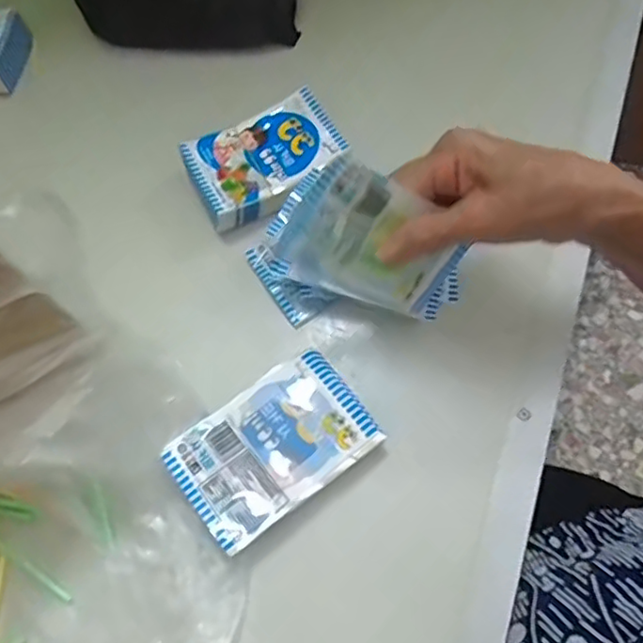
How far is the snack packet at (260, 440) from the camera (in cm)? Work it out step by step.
Opposite edges: (191, 507), (352, 391)
True size ≈ 11.6 cm
Apparent size = √((352 − 191)² + (507 − 391)²) = 198 px
Focal length ≈ 610 px
Distance = focal length × true size / apparent size = 610 × 11.6 / 198 = 35.7 cm
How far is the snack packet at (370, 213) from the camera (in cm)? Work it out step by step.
Opposite edges: (299, 201), (440, 286)
True size ≈ 9.2 cm
Apparent size = √((440 − 299)² + (286 − 201)²) = 165 px
Distance = focal length × true size / apparent size = 610 × 9.2 / 165 = 34.0 cm
